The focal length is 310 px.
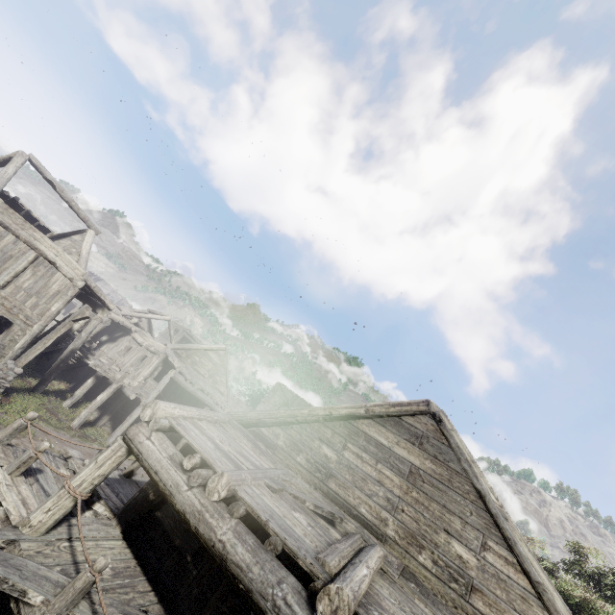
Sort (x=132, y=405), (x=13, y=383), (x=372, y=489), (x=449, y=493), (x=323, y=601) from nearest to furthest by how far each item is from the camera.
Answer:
(x=323, y=601), (x=449, y=493), (x=372, y=489), (x=13, y=383), (x=132, y=405)

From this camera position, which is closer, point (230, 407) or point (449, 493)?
point (449, 493)

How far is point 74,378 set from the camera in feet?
72.0

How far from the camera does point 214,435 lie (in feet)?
21.8

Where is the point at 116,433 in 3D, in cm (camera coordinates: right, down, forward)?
(-1078, 714, 1738)

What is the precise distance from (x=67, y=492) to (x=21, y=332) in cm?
1321

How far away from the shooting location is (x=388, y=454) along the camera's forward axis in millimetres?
6773

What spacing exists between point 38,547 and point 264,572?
3975mm

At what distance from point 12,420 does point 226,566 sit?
1230cm

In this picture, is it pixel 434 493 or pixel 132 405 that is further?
pixel 132 405

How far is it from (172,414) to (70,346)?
553 inches

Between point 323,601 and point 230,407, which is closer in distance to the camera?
point 323,601

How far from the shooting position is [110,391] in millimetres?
16594

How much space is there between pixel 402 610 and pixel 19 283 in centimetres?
1811

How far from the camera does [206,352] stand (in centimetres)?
2422

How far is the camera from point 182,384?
798 inches

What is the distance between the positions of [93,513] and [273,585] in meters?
5.33

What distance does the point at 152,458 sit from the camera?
543cm

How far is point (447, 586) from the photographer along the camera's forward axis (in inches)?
209

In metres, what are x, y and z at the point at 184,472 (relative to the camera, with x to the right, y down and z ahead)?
(-2.14, 2.88, 5.38)

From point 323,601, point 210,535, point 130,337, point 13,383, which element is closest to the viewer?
point 323,601

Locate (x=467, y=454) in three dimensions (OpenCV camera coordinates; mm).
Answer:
(3287, 3010, 6316)

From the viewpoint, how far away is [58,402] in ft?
55.5
